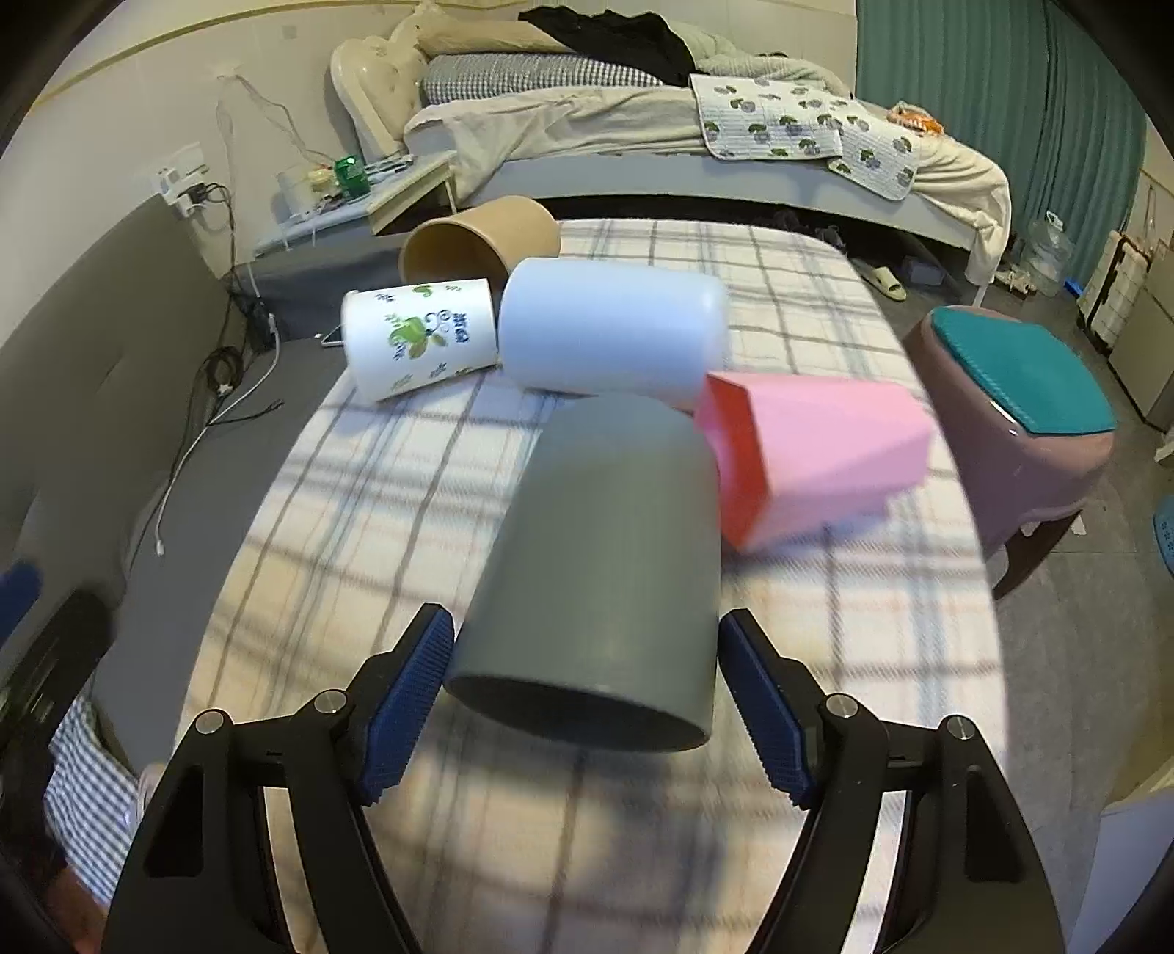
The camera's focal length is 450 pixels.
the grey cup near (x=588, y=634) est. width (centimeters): 6
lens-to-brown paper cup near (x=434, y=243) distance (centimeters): 25
